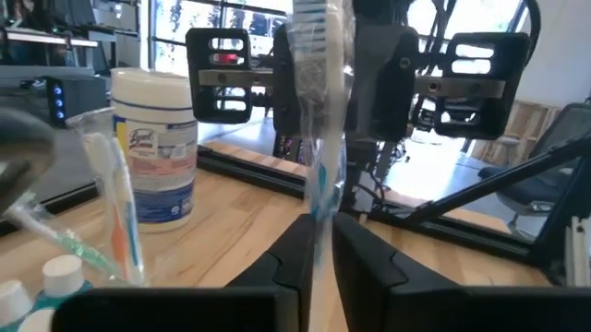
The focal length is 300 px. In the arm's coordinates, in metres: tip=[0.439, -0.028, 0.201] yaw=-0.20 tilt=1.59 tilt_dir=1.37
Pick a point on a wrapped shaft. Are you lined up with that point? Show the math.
Wrapped shaft: at (319, 138)
Going straight down, the gripper lands at: (325, 221)
Error right in the picture ≈ -0.009 m
Error up in the picture ≈ 0.003 m
Picture right, in the arm's axes = (cos(yaw), sin(yaw)) = (cos(-0.20), sin(-0.20)) = (0.980, -0.199)
Picture up, in the arm's axes = (-sin(yaw), cos(yaw)) = (0.199, 0.980)
Move = error right × picture right + error up × picture up = -0.009 × (0.980, -0.199) + 0.003 × (0.199, 0.980) = (-0.008, 0.005) m
Goal = tip + move = (0.439, -0.028) + (-0.008, 0.005) = (0.431, -0.023) m
Length of the move = √((-0.008)² + 0.005²) = 0.009 m
Lined up (within 0.02 m)? 0.009 < 0.02, so yes
